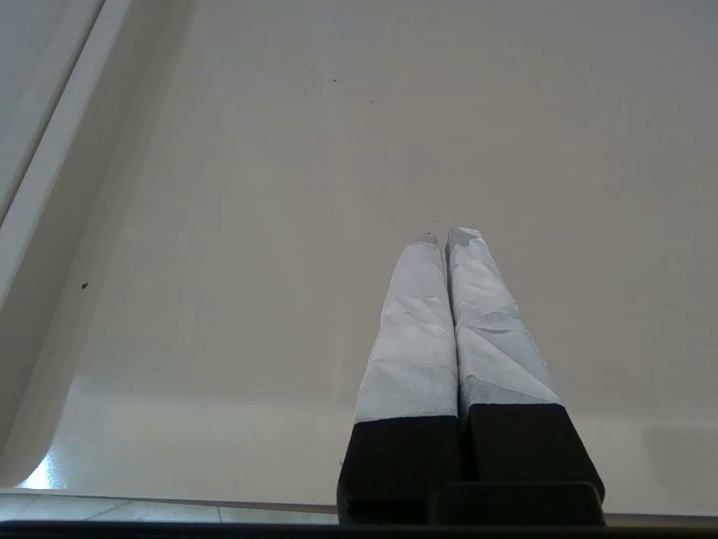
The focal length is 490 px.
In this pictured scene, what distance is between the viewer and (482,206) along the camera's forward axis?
0.25 meters

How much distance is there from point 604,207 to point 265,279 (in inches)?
6.91

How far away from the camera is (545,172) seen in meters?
0.25

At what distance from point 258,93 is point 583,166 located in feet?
0.62

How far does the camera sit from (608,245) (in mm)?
231

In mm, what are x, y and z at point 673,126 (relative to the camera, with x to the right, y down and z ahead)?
(178, -81, 261)

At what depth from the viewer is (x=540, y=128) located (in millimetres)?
263

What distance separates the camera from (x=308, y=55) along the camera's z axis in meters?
0.30

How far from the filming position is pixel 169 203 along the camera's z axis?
25.9cm

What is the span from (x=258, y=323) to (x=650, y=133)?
0.774 feet

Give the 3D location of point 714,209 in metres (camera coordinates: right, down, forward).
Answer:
(0.186, -0.032, 0.238)

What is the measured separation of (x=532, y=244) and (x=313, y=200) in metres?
0.11

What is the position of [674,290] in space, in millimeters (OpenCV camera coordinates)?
(151, 10, 219)

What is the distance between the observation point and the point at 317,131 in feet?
0.90

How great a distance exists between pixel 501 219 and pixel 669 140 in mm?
113

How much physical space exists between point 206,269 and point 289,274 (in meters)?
0.04

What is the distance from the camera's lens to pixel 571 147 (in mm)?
260

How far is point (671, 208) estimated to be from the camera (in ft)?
0.79
